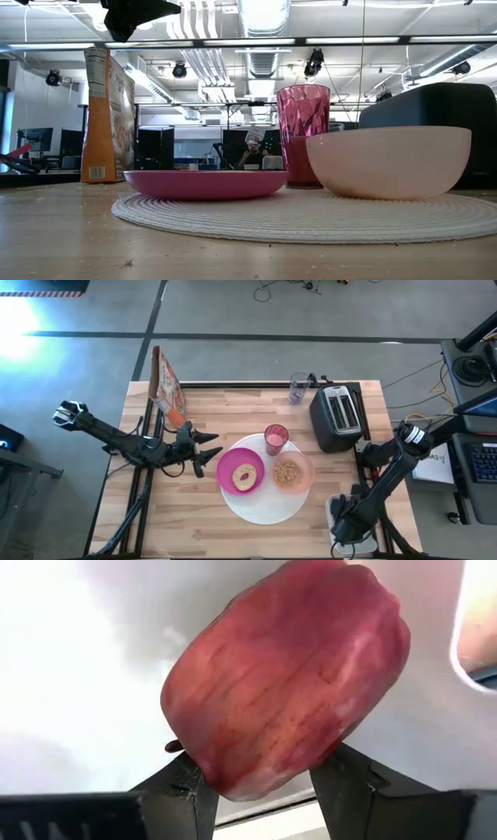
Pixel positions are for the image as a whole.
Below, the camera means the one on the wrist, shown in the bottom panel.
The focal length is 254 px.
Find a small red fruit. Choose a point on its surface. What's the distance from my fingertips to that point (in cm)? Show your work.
Where the fingertips would meet: pixel (272, 744), depth: about 10.9 cm
Small red fruit: pixel (287, 677), depth: about 6.5 cm
Ahead = object depth - fingertip depth = 6.5 - 10.9 = -4.4 cm
Right of the fingertips: about 0.0 cm
Down from the fingertips: about -2.5 cm
Straight-line distance = sqrt(ahead^2 + right^2 + down^2) = sqrt((-4.4)^2 + 0.0^2 + (-2.5)^2) = 5.1 cm
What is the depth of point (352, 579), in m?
0.065
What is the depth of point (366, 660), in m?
0.064
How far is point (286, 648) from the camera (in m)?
0.065
